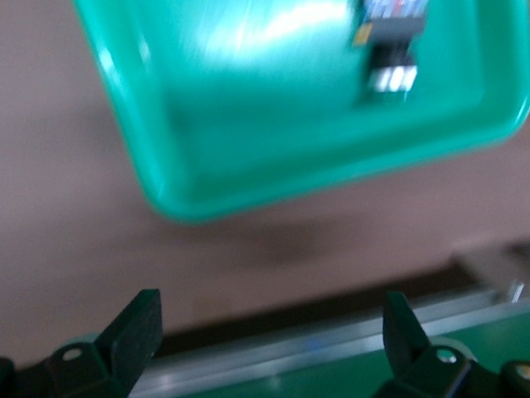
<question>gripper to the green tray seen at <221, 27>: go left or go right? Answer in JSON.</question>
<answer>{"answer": "left"}</answer>
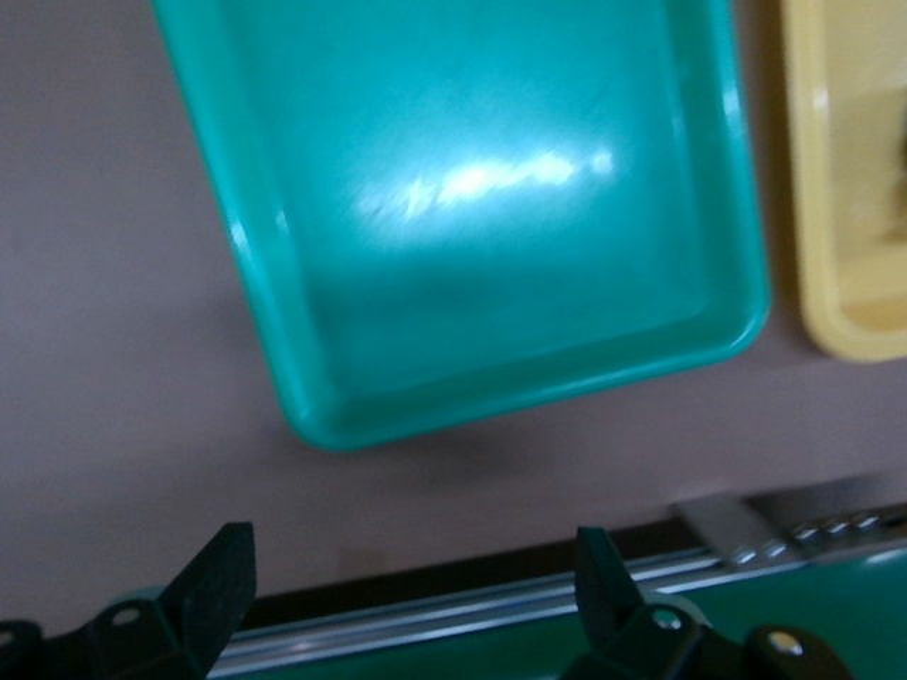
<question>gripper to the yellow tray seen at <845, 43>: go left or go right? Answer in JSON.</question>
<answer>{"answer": "right"}</answer>
